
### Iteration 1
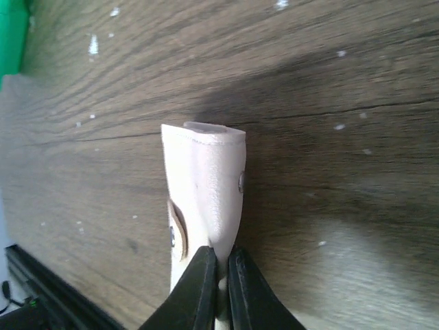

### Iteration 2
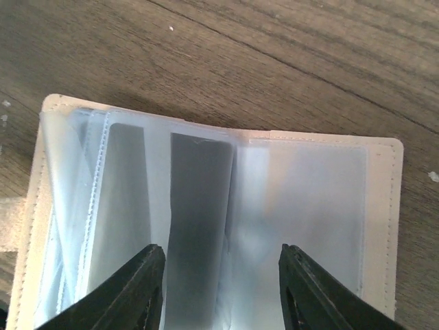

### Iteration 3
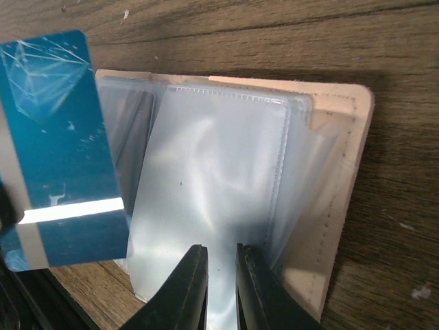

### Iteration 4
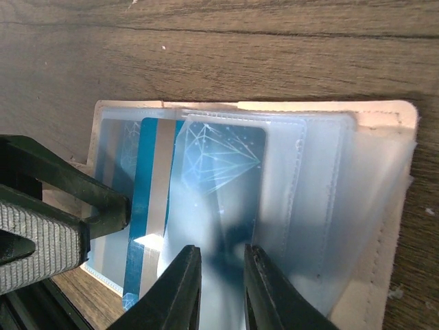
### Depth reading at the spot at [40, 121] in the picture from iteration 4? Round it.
It's roughly 8 in from the lens.

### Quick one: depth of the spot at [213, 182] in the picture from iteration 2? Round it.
5 in, roughly.

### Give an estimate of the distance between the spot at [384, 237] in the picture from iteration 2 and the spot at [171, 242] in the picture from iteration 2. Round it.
I'd say 4 in.

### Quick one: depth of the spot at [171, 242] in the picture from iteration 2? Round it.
About 4 in.

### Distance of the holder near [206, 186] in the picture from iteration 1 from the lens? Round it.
Its depth is about 3 in.

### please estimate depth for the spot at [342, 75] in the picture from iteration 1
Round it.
That's 4 in.

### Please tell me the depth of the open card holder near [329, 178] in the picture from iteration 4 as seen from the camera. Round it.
3 in.

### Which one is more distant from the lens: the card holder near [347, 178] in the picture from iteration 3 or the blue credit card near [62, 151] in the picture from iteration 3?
The blue credit card, I'd say.

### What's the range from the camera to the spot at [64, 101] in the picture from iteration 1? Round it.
Depth: 11 in.

